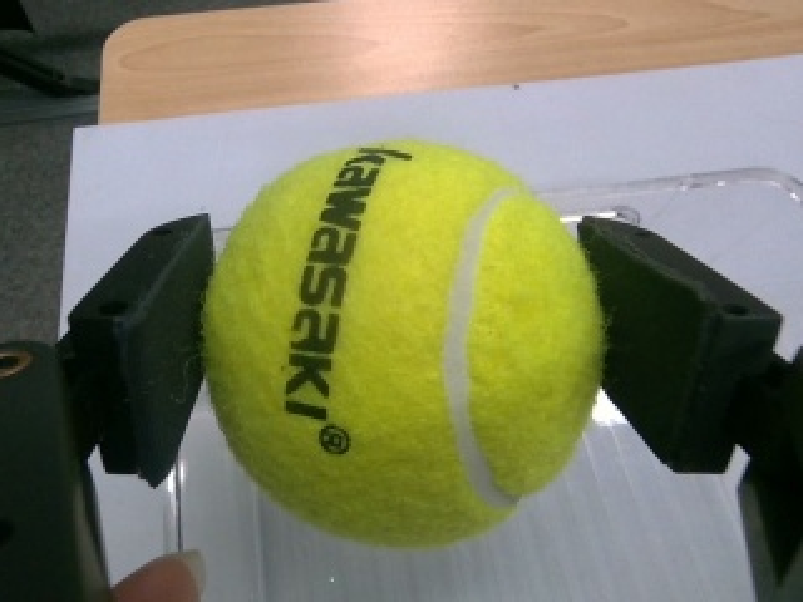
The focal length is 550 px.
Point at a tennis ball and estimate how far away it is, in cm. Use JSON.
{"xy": [405, 319], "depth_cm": 7.7}
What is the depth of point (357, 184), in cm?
8.6
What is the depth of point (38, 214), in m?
0.996
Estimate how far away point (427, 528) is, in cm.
8.6
